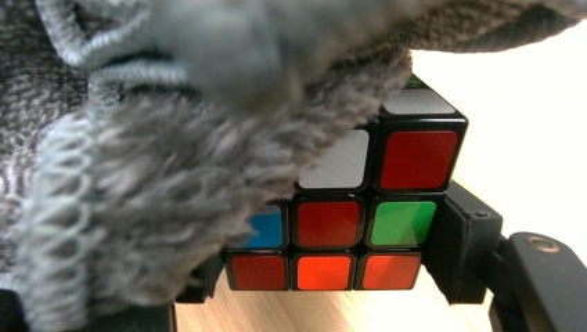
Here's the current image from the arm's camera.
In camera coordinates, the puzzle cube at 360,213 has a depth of 7.9 centimetres.
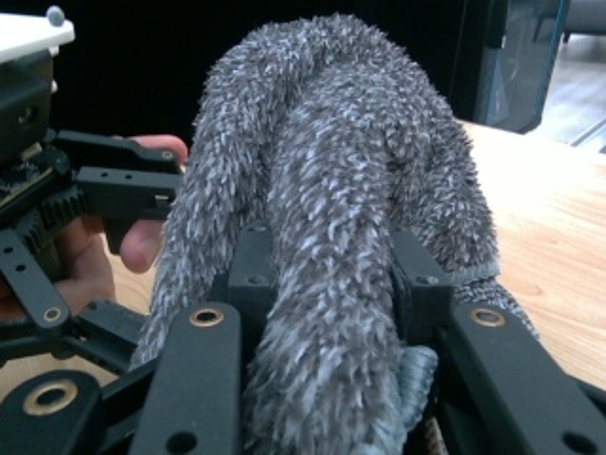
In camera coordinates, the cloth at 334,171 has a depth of 8.1 centimetres.
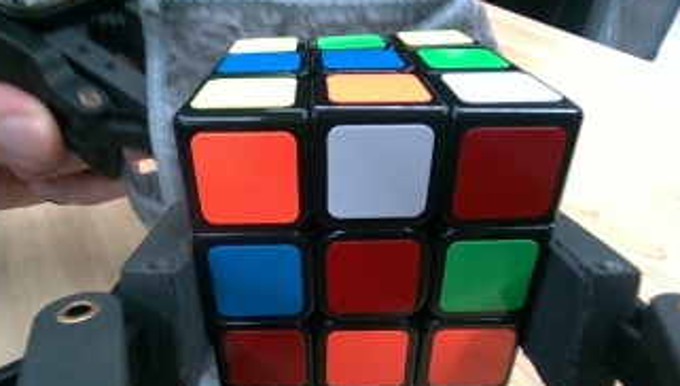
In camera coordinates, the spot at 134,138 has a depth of 13.3 centimetres.
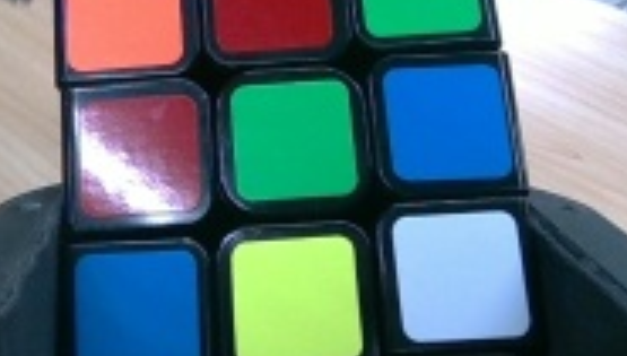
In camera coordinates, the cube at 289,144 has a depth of 8.4 centimetres.
